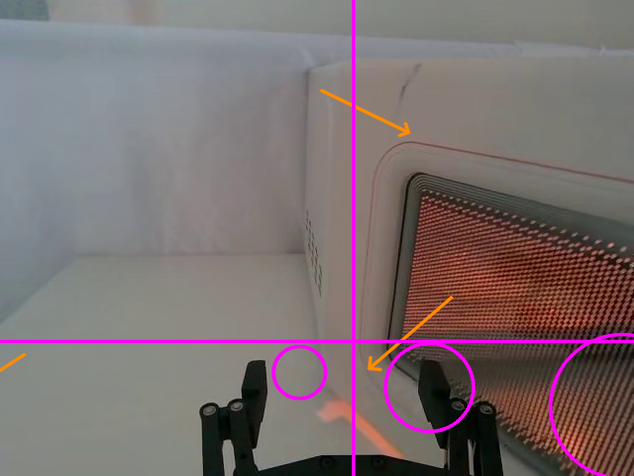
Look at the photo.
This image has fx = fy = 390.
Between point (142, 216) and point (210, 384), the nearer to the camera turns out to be point (210, 384).
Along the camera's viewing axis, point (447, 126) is 21.3 cm out.
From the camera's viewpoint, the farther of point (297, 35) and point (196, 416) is point (297, 35).
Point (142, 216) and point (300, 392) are 34.2 cm apart.
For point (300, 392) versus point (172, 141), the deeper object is point (172, 141).
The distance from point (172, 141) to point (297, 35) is 20.6 cm.
